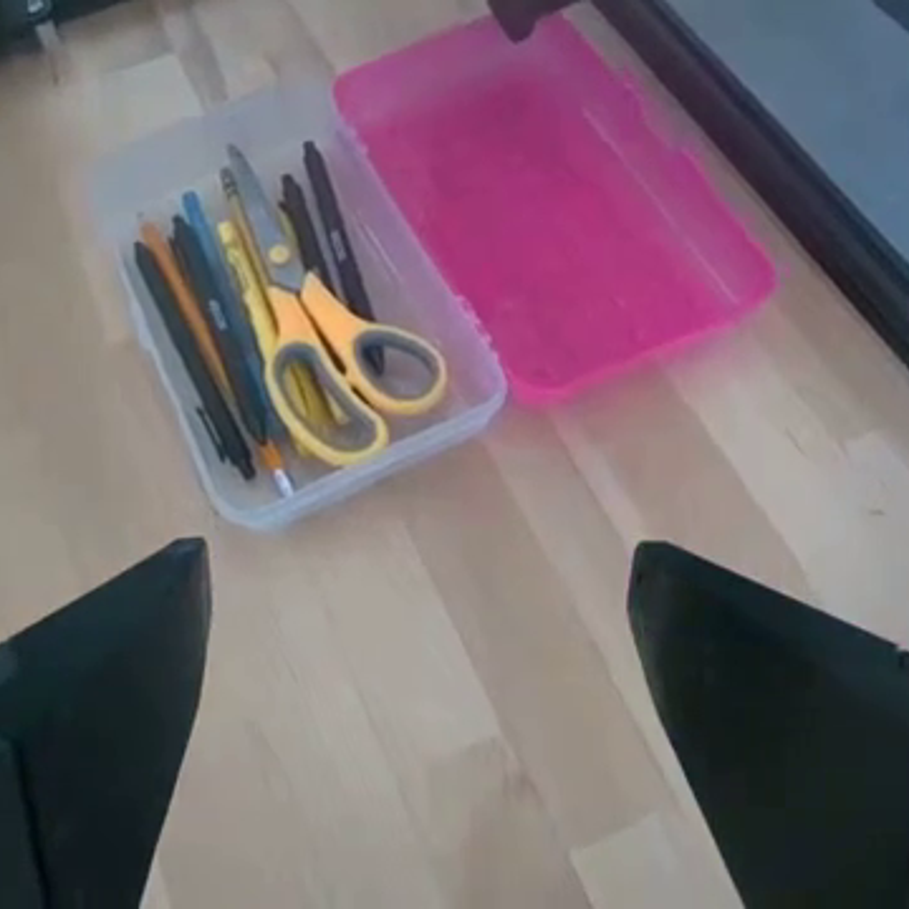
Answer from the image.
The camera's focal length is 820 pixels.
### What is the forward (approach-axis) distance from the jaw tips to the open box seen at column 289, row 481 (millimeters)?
Approximately 241 millimeters.

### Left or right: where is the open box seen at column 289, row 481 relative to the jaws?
Left.

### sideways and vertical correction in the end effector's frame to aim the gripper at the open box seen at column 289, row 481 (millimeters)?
Left by 32 millimeters, down by 85 millimeters.

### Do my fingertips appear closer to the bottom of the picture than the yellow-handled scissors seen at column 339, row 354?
Yes.

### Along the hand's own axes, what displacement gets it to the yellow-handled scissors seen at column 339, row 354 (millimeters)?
Left by 9 millimeters, down by 35 millimeters, forward by 271 millimeters.

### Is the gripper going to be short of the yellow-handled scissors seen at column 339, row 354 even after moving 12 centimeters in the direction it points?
Yes.

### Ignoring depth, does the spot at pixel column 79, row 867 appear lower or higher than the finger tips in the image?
Lower.

